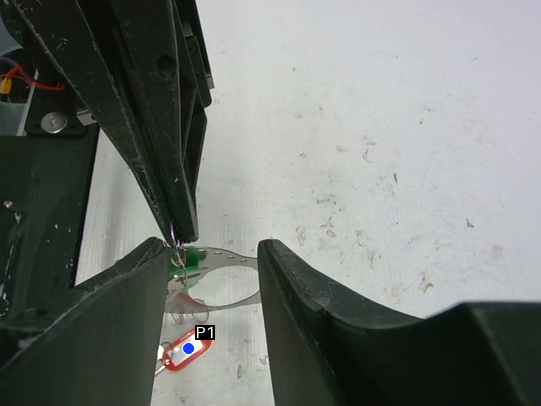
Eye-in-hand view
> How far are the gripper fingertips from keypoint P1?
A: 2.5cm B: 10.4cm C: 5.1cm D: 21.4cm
D: 21.4cm
